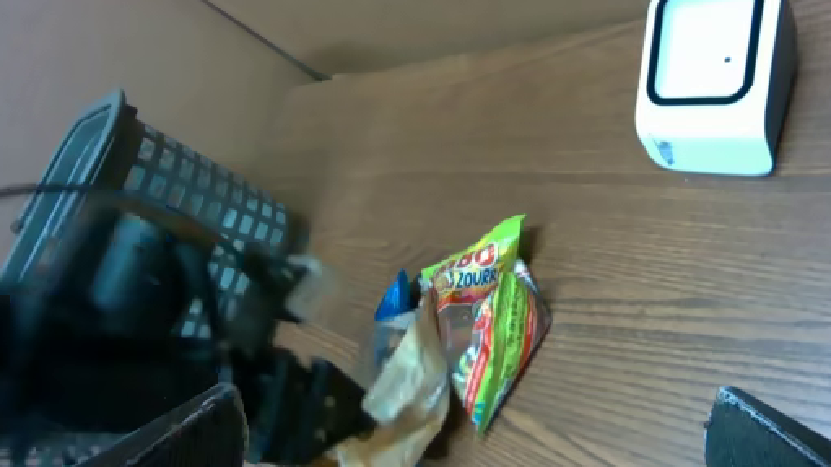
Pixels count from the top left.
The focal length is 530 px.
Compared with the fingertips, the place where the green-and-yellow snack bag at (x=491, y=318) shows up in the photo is higher.
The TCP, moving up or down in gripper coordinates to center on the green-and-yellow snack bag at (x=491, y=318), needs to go 172 millimeters down.
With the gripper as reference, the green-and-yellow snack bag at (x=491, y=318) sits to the right.
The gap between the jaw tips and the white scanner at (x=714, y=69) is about 325 millimeters.
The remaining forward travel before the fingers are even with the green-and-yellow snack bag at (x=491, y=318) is 276 millimeters.
